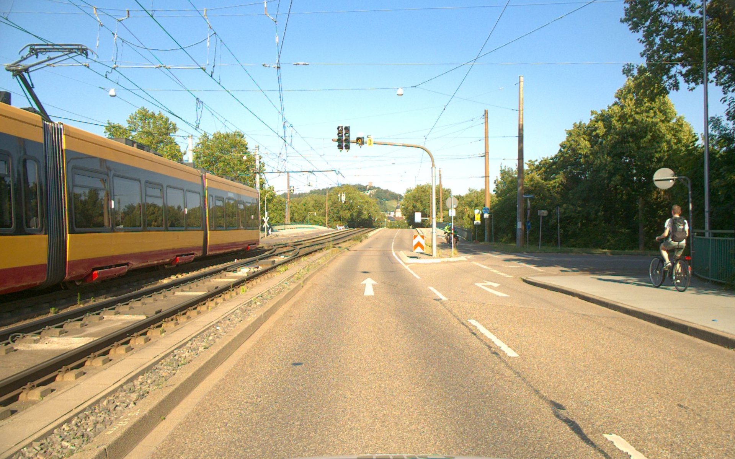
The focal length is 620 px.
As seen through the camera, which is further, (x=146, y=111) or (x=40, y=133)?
(x=146, y=111)

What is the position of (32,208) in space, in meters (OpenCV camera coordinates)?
(-5.99, -0.29, 10.86)

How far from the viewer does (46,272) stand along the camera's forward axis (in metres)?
11.3

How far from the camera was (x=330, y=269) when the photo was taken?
22.7 m

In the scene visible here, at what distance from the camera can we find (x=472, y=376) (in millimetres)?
6455

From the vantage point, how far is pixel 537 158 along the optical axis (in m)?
58.3

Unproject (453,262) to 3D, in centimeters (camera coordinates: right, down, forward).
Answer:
(359, 158, 2779)

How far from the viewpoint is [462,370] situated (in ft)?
21.7

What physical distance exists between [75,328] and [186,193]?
1161 centimetres

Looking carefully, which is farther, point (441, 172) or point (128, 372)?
point (441, 172)

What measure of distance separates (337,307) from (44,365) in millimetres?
5843

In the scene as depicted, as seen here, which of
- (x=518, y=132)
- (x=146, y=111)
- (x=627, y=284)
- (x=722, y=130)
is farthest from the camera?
(x=146, y=111)

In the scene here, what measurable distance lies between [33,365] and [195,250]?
47.9 ft

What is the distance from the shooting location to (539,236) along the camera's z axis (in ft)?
167

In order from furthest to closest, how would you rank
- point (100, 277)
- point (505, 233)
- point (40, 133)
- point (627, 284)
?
1. point (505, 233)
2. point (627, 284)
3. point (100, 277)
4. point (40, 133)

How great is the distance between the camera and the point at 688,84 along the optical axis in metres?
25.4

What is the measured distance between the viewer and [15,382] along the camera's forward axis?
548 cm

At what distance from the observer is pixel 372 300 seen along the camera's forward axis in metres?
13.0

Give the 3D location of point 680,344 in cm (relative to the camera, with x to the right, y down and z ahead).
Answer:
(409, 151, 825)

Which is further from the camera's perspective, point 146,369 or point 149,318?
point 149,318

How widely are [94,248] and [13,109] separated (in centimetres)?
369

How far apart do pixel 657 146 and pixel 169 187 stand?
32.4 metres

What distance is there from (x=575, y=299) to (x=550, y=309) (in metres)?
1.92
